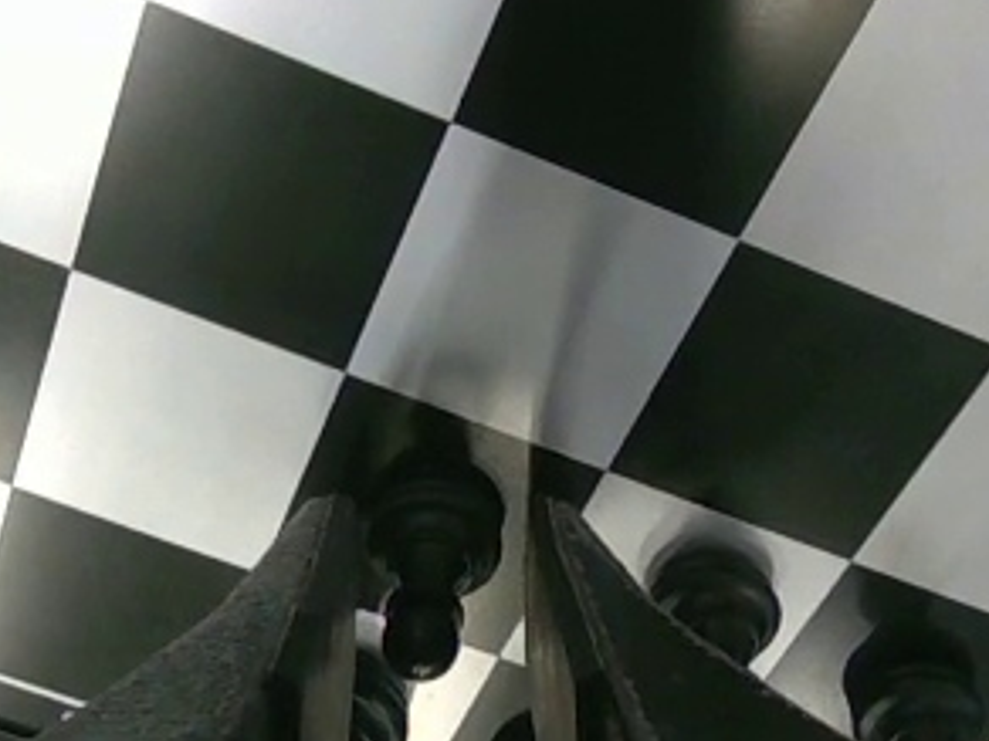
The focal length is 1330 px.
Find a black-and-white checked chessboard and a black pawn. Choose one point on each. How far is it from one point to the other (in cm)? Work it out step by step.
Black-and-white checked chessboard: at (878, 55), depth: about 12.4 cm
Black pawn: at (435, 505), depth: about 14.8 cm
Gap across the image: about 6.1 cm
Depth gap = 14.8 - 12.4 = 2.4 cm
Total distance = sqrt(gap across the image^2 + depth gap^2) = sqrt(6.1^2 + 2.4^2) = 6.6 cm
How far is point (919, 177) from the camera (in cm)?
13.0
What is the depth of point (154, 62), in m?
0.129
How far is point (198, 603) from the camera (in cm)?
16.5
